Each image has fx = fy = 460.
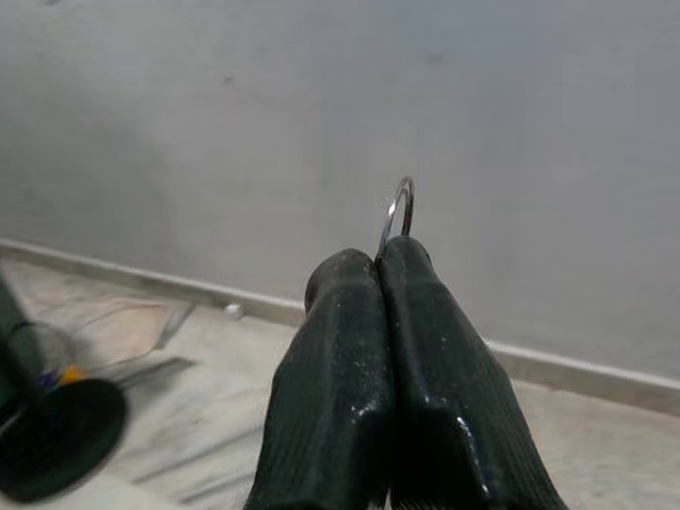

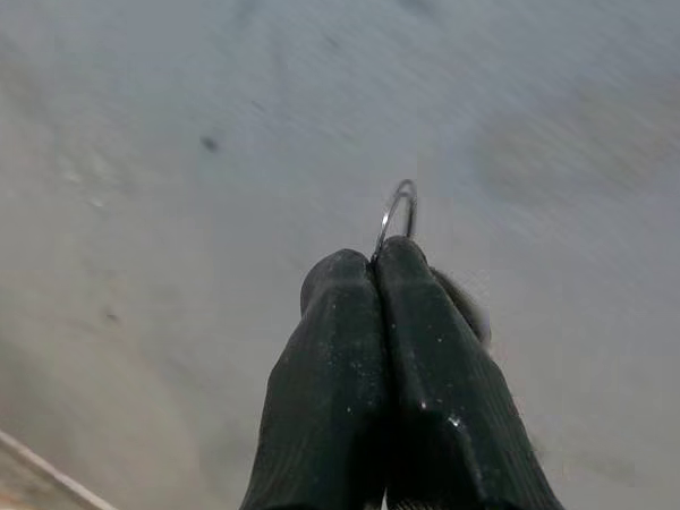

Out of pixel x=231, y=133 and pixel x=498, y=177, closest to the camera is pixel x=498, y=177.
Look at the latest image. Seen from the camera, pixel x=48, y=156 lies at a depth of 32 cm.
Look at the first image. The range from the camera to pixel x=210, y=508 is 86 cm.
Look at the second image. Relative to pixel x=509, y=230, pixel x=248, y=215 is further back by 7 cm.
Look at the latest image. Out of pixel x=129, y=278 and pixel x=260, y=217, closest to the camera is pixel x=260, y=217.
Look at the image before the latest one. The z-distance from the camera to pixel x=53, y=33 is 95 cm.
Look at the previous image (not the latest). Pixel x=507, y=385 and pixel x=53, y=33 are 118 cm apart.
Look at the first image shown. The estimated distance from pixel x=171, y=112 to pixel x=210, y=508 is 78 cm.
